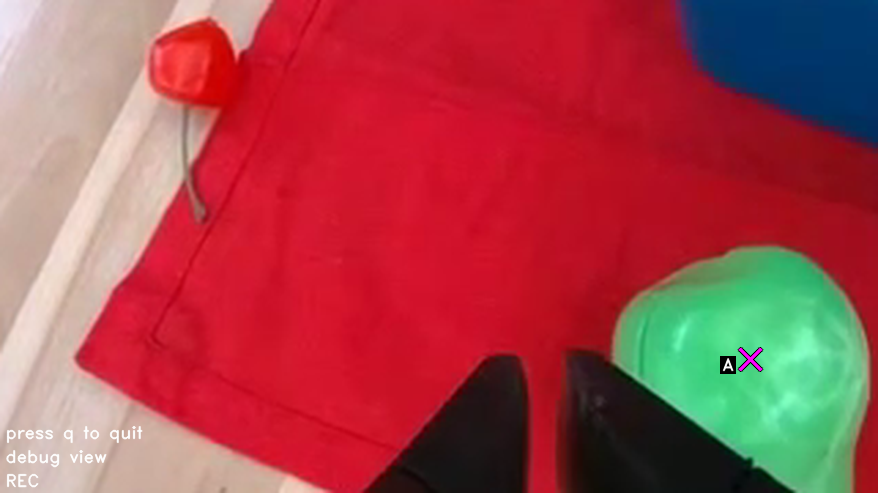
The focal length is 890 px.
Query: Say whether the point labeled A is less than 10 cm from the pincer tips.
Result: yes
